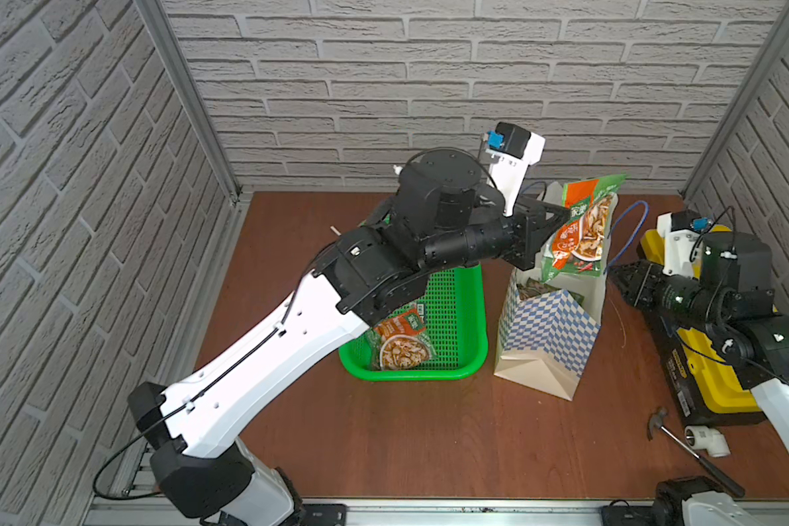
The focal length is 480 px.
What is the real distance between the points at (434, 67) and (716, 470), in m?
0.912
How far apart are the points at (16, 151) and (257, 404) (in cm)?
50.0
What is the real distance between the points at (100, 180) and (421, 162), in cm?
63.3
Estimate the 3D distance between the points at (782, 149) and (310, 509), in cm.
108.3
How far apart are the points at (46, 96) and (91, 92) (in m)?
0.098
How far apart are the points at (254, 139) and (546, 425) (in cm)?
89.9
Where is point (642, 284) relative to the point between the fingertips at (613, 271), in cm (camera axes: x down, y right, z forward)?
0.9, -0.4, -11.2
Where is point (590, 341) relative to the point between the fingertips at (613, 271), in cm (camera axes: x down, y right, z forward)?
10.5, -3.9, -1.0
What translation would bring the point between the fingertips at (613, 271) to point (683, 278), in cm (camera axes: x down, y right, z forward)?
0.1, 5.0, -10.9
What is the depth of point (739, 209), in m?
1.072
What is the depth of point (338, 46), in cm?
96.7
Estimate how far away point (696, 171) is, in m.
1.198
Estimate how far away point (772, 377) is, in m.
0.463
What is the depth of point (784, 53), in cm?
93.3
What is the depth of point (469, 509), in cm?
78.5
